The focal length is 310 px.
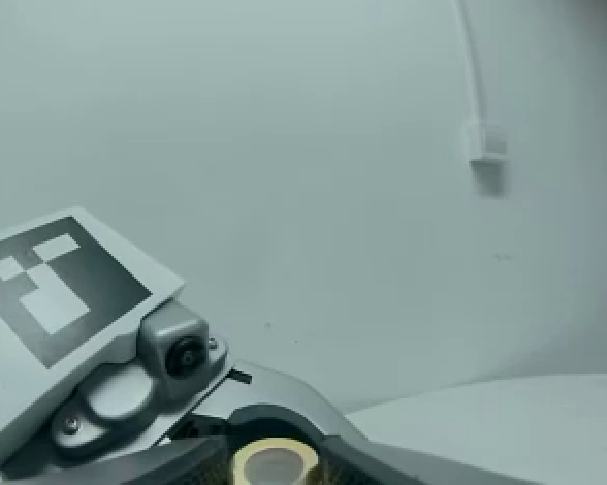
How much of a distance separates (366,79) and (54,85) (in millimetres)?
560

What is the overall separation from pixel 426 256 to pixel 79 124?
2.223ft

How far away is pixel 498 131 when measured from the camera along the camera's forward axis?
0.64 m

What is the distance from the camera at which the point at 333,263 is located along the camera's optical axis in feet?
1.83

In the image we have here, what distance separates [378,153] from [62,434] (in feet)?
1.94

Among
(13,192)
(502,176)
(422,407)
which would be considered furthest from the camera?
(502,176)

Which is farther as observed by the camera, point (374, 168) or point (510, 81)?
point (510, 81)

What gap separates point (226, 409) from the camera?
0.382 feet

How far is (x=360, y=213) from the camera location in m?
0.57

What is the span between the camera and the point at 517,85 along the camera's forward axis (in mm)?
654

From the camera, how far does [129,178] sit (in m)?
0.47

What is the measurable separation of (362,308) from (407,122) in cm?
36.5

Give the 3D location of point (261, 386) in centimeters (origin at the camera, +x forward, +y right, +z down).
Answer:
(13.4, -1.9, 6.7)

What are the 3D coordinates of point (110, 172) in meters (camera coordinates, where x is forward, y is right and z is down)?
(0.462, -0.316, -0.125)

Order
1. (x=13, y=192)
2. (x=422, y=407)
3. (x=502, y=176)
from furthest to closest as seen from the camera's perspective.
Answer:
(x=502, y=176), (x=422, y=407), (x=13, y=192)

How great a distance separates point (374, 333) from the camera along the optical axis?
0.58 m

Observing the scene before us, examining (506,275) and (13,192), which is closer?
(13,192)

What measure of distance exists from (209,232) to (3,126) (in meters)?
0.44

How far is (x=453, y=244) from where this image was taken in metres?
0.62

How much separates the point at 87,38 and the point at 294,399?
25.97 inches

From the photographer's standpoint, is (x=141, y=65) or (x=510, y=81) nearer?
(x=141, y=65)

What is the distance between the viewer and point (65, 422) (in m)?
0.08

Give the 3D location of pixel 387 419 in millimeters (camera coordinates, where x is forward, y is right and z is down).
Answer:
(519, 163, 326)
